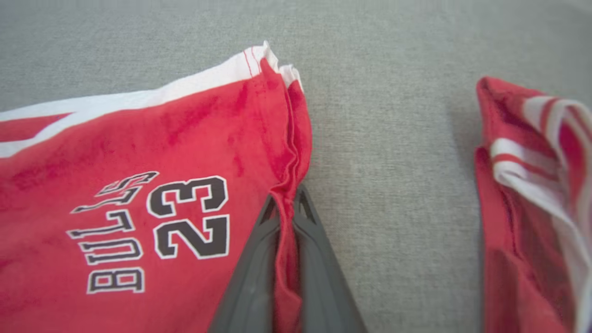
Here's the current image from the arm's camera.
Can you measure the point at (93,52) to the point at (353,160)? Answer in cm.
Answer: 21 centimeters
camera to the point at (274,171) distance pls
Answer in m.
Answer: 0.11 meters
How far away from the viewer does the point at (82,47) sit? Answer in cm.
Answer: 17 centimeters
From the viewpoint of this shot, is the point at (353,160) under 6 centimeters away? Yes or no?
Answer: no
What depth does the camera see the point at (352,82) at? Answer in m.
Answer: 0.14 meters
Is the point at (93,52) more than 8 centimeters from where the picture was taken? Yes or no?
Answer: yes
